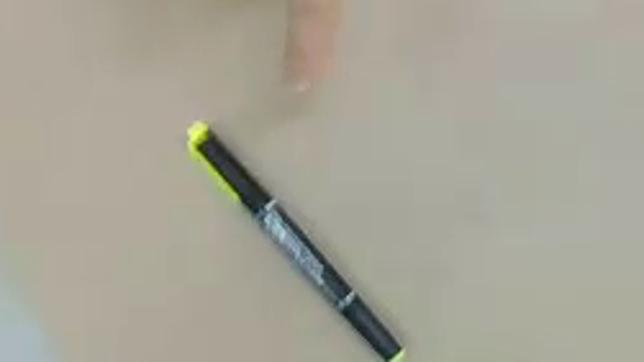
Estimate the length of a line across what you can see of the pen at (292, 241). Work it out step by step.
True size ≈ 13.4 cm
Opposite edges: (190, 130), (402, 361)
Size in the image = √((402 - 190)² + (361 - 130)²) = 314 px
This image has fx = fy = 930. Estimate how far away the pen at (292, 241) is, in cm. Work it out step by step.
Distance = focal length × true size / size in the image = 930 × 13.4 / 314 = 39.7 cm
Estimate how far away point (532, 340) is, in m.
0.40
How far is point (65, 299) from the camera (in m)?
0.41
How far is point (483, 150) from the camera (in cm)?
39.6
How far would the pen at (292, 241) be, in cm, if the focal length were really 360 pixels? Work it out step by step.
Distance = focal length × true size / size in the image = 360 × 13.4 / 314 = 15.4 cm
